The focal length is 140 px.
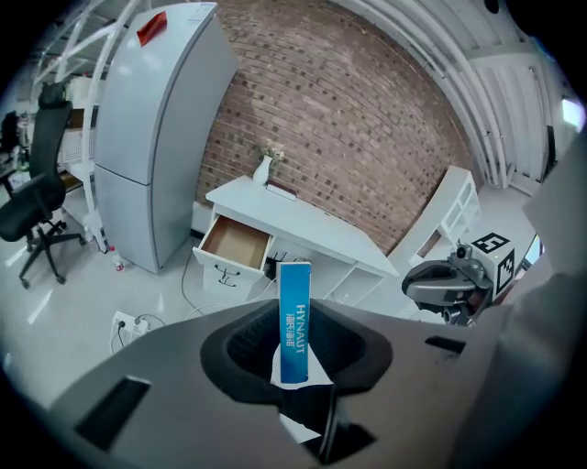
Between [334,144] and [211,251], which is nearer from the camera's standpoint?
[211,251]

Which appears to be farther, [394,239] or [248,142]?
[394,239]

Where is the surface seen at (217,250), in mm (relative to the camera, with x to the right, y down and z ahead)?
(-413, 85, 690)

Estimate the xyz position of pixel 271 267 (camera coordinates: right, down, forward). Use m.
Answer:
(-0.248, 0.352, 1.474)

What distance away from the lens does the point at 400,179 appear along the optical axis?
116.3 cm

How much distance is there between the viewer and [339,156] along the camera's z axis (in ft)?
3.453

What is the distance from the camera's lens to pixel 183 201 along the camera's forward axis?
0.928 meters

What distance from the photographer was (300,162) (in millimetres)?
1069

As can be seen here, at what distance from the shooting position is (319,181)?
3.815 ft

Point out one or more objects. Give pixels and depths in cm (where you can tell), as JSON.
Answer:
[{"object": "drawer", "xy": [236, 241], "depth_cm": 76.5}, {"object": "grey fridge", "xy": [150, 127]}]

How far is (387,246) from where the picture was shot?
5.292 ft

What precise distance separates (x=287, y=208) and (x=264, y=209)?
0.215 metres

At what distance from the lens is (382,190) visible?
4.005ft

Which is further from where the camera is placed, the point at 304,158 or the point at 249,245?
the point at 304,158

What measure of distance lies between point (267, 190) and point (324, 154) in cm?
56.7

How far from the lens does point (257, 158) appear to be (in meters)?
1.029

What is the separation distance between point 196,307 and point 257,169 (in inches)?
43.82
